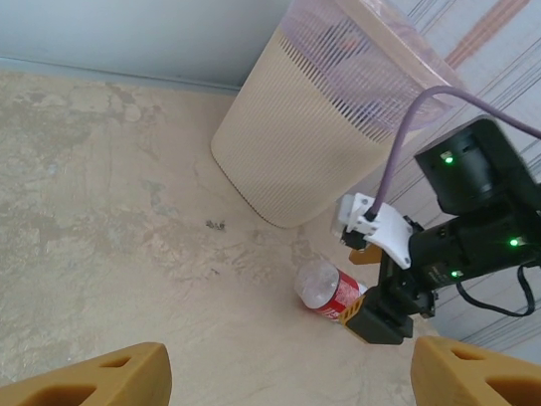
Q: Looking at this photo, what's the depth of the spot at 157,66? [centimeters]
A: 73.4 cm
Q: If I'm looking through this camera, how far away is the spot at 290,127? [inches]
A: 18.8 in
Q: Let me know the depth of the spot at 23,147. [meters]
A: 0.415 m
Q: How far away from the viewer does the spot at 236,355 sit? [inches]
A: 15.8 in
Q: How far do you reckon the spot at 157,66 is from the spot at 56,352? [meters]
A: 0.568 m
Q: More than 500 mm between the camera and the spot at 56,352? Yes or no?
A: no
